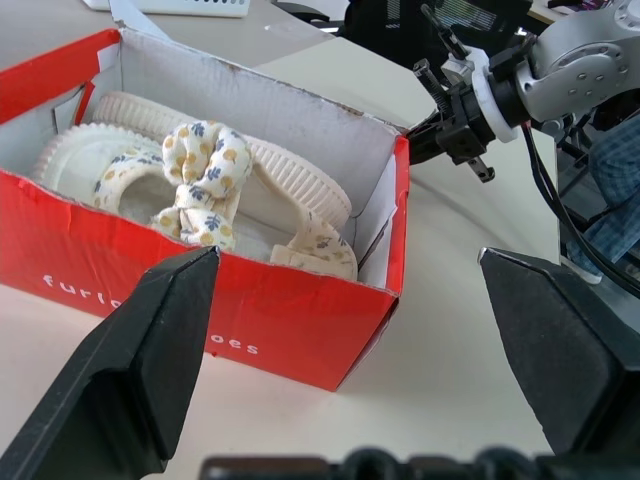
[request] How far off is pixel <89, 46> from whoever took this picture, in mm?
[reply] Roughly 219 mm
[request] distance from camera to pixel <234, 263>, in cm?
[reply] Roughly 14.2 cm
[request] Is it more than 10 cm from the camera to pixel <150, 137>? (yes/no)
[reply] Yes
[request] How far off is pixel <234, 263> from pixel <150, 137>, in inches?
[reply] Roughly 5.4 in
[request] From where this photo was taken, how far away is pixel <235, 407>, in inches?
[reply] Roughly 6.7 in
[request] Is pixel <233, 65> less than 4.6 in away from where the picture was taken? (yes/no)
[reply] No
